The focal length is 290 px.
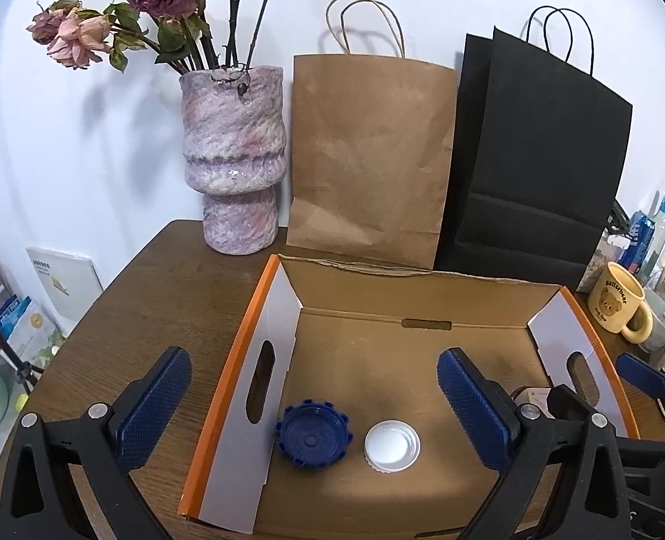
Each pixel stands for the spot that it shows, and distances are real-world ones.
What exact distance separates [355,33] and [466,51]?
145mm

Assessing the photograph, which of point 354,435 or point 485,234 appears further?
point 485,234

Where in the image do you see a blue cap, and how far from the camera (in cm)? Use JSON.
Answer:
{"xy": [312, 436], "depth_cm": 18.2}

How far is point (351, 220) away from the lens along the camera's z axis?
14.73 inches

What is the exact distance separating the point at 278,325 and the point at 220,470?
0.433 ft

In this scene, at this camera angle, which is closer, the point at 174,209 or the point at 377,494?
the point at 377,494

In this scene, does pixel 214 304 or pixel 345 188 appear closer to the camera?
pixel 214 304

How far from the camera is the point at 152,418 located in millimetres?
66

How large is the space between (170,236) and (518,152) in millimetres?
493

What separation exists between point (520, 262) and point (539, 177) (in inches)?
4.65

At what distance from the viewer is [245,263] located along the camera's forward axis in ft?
1.20

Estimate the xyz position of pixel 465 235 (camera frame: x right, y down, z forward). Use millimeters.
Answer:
(162, -40, 326)

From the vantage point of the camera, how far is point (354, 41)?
11.58 inches

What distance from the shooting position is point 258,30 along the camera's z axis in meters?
0.28

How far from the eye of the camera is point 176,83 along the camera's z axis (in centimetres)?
33.4

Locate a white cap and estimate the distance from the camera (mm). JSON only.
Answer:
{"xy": [392, 445], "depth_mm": 178}

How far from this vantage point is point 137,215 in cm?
47.7

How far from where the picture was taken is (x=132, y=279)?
315 millimetres

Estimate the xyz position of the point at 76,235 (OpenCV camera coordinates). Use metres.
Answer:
(-0.643, -0.083, 0.524)
